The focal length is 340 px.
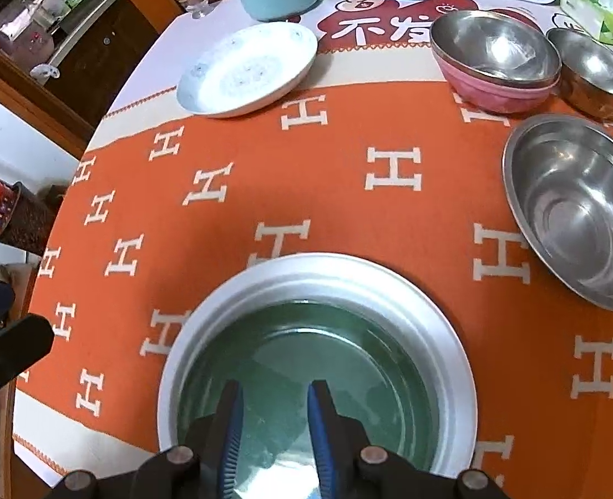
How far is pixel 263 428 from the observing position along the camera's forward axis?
8.04 inches

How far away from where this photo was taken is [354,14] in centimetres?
38.8

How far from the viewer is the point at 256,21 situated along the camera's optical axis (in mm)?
450

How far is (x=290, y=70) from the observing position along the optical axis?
34.9 cm

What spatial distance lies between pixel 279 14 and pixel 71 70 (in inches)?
43.05

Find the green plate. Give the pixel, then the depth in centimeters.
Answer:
(329, 364), 21.2 centimeters

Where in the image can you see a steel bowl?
(495,44)

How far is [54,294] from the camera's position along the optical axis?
337 millimetres

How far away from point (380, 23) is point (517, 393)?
0.43m

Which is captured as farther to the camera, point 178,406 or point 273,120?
point 273,120

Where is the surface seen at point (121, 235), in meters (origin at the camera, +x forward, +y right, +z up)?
(0.330, -0.200, 0.020)

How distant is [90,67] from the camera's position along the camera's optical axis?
1.06 m

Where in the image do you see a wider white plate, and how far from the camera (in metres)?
(440, 319), 0.193 metres

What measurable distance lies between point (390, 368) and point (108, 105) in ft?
4.97

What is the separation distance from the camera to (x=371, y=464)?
69 mm

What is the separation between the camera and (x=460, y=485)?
2.34 inches

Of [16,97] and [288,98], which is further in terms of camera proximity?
[16,97]

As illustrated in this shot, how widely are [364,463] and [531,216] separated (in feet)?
0.74

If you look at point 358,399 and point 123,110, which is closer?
point 358,399

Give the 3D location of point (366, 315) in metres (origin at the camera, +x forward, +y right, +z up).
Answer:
(0.213, 0.039, -0.041)
